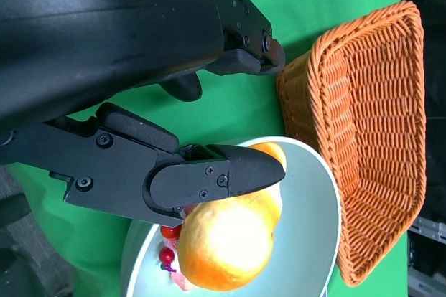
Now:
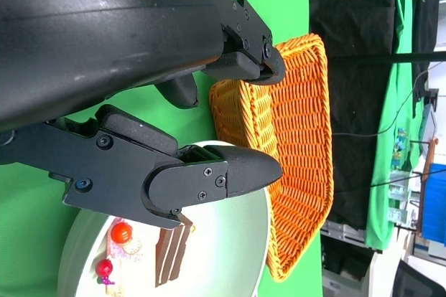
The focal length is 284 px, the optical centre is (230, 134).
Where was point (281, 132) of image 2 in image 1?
[361, 119]
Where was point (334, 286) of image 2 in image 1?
[424, 289]
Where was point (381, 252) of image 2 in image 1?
out of view
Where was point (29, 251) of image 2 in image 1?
[102, 233]
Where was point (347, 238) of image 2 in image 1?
[444, 239]
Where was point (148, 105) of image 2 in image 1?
[210, 95]
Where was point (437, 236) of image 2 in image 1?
out of view
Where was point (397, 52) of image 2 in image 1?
out of view
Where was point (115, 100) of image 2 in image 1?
hidden
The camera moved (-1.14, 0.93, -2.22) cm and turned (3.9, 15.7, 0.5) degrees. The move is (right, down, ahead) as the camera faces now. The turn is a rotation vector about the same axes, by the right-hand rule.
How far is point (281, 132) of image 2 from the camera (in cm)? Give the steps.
Same point in image 1: (361, 119)
Lens distortion: small
Corrected for the turn = (361, 119) rotated by (-3.9, -15.7, -0.5) degrees = (275, 138)
Disparity in x = 275 − 281 = -6 px, too small to triangulate
Depth by eye ≈ 46.0 cm
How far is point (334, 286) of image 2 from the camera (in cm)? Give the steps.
Same point in image 1: (424, 289)
Lens distortion: small
Corrected for the turn = (424, 289) rotated by (-3.9, -15.7, -0.5) degrees = (332, 291)
Disparity in y = 291 − 286 = 5 px, too small to triangulate
Depth by eye ≈ 129.1 cm
